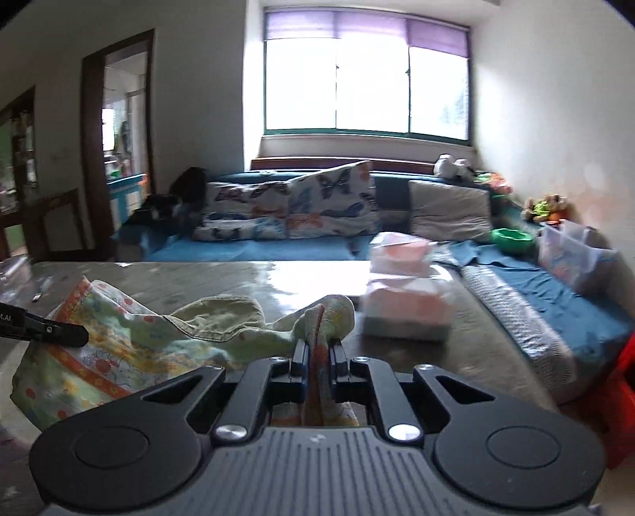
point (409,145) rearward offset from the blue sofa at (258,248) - 0.86 metres.
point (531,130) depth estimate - 1.53 metres.
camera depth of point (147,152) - 1.96 metres.
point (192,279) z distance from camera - 0.53 metres.
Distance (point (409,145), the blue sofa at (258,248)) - 1.80 metres.
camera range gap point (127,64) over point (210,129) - 0.69 metres.
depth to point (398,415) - 0.06 metres.
